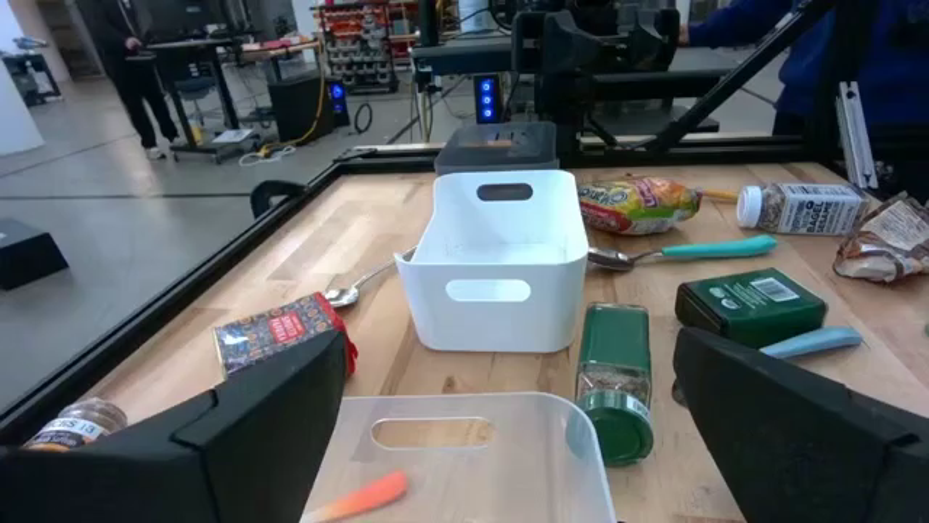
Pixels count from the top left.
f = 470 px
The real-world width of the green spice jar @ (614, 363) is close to 41 millimeters.
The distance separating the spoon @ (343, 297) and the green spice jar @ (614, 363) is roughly 252 millimeters.
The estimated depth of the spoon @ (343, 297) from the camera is 426 millimeters.
